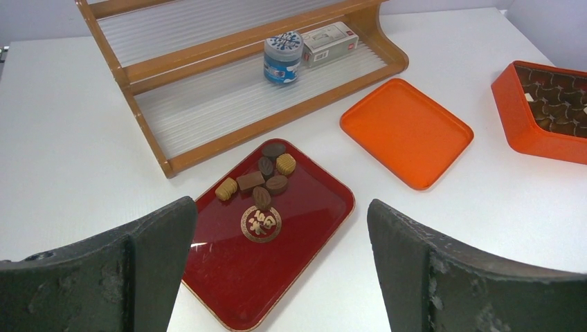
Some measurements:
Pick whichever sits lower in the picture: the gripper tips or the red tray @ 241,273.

the red tray @ 241,273

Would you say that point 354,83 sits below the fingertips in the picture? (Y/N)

N

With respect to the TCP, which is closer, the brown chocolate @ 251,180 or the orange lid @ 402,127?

the brown chocolate

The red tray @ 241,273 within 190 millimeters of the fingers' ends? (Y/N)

N

